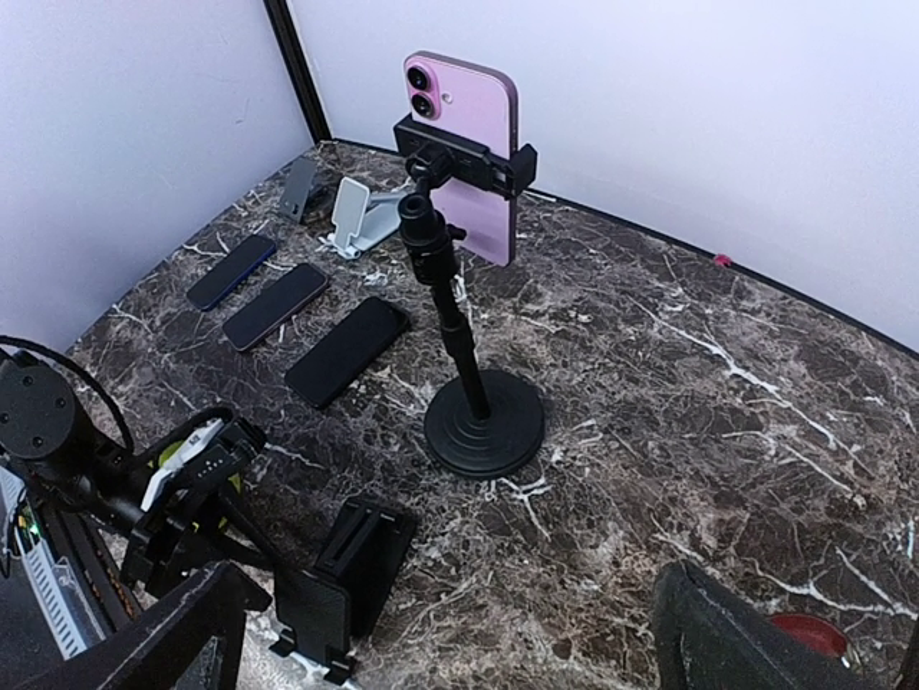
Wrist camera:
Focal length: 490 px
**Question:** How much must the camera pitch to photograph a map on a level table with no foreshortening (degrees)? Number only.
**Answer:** 40

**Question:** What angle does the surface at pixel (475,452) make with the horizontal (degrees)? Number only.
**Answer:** 4

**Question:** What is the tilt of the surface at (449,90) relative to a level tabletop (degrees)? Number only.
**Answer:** 89

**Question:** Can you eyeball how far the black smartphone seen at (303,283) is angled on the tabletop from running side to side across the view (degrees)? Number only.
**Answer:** 44

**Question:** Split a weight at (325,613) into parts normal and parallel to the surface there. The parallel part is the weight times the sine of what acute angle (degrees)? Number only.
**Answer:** 49

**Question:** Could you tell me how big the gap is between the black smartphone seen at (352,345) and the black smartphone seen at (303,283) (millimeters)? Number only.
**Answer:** 68

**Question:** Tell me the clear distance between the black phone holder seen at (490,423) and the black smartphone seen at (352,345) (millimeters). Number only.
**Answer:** 97

